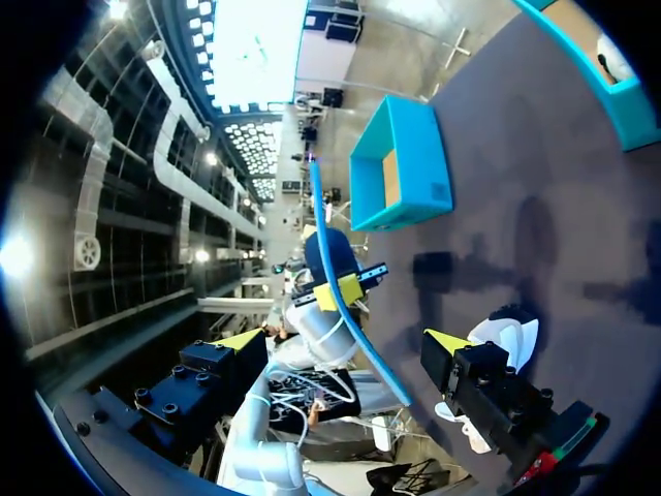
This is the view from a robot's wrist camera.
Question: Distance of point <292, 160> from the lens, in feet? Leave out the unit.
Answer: 22.9

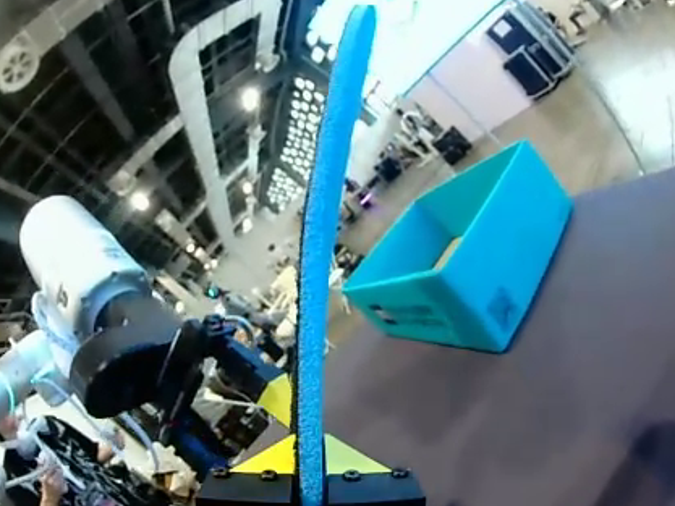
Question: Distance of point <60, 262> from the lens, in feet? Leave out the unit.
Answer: 0.8

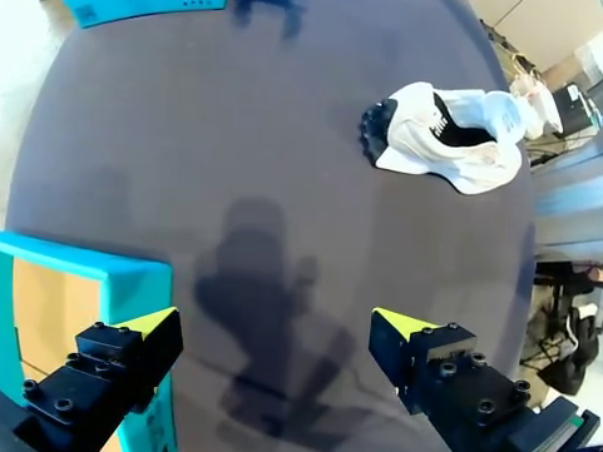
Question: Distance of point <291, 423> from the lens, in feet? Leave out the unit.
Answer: 0.9

